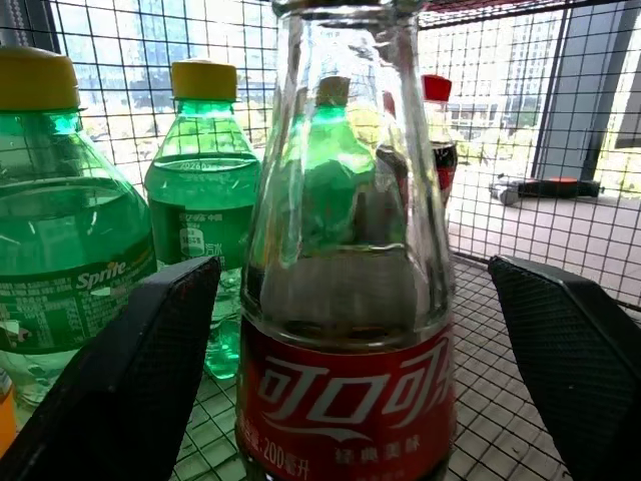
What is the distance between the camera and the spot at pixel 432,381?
8.0 centimeters

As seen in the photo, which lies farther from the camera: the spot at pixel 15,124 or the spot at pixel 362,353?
the spot at pixel 15,124

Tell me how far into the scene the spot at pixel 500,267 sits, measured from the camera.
9.5 centimeters

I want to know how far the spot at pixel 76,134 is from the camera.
13.5 centimeters

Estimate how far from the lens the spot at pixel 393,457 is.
7.3 centimeters

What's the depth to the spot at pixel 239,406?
8.8 centimeters

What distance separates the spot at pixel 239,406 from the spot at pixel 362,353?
3.6 centimeters

